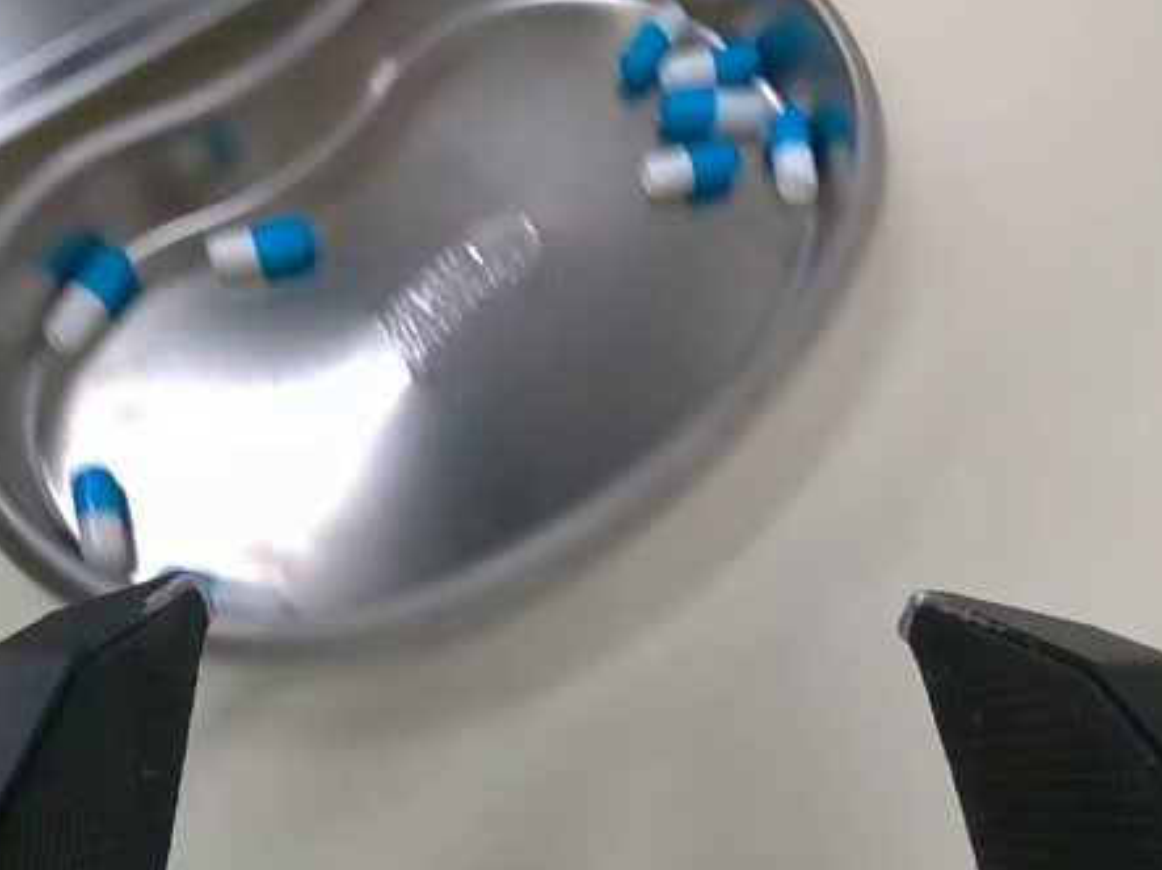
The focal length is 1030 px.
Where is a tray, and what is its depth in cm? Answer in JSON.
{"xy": [381, 441], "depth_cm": 18.3}
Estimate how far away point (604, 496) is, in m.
0.153
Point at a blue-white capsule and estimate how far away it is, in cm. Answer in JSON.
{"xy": [100, 289], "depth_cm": 18.9}
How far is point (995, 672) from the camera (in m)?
0.087
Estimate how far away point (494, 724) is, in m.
0.161
